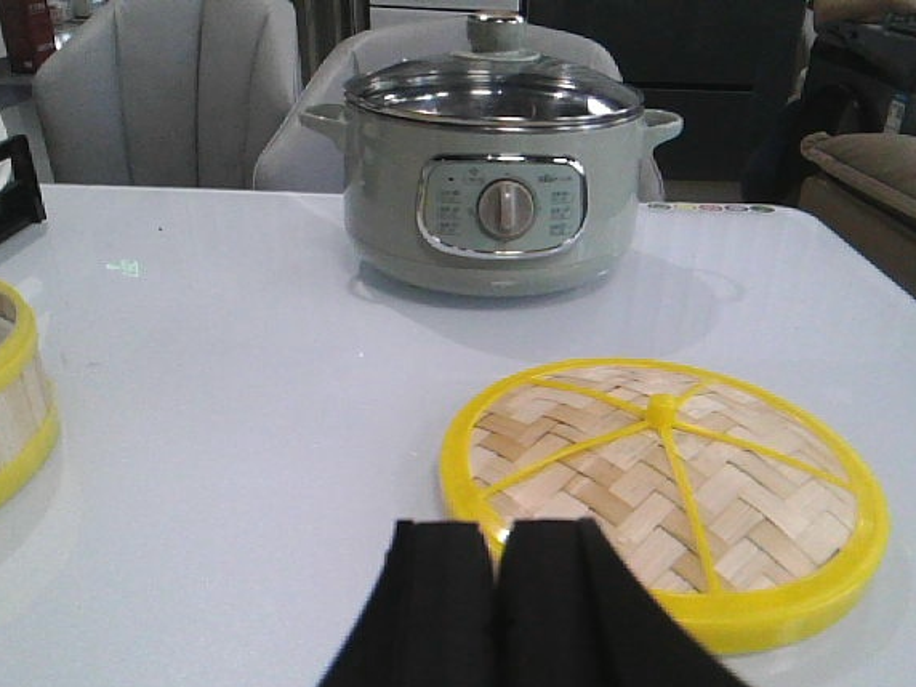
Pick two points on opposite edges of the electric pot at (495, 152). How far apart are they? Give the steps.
Actual size ≈ 25.8 cm
Edges: (349, 80), (623, 252)
Size in the image = √((623 - 349)² + (252 - 80)²) = 324 px
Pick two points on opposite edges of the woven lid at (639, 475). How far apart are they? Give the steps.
Actual size ≈ 21.6 cm
Edges: (473, 400), (869, 579)
Size in the image = √((869 - 473)² + (579 - 400)²) = 435 px
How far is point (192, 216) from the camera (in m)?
0.777
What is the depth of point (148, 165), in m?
1.502
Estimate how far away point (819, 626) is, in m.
0.330
